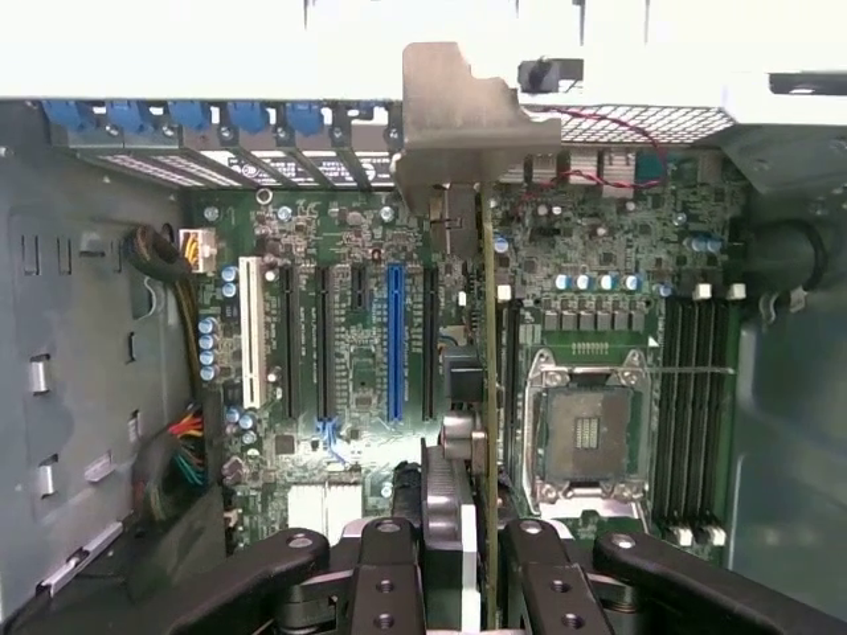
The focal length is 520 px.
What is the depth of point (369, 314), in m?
0.304
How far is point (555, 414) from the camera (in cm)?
31.2
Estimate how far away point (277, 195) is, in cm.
29.6
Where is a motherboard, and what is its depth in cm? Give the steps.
Position in the image: (342, 307)
Edge pixels: (200, 342), (734, 357)
Apparent span = √((734 − 200)² + (357 − 342)²) = 534 px
Physical span ≈ 31.6 cm
Distance = focal length × physical span ÷ apparent span = 520 × 31.6 ÷ 534 = 30.8 cm
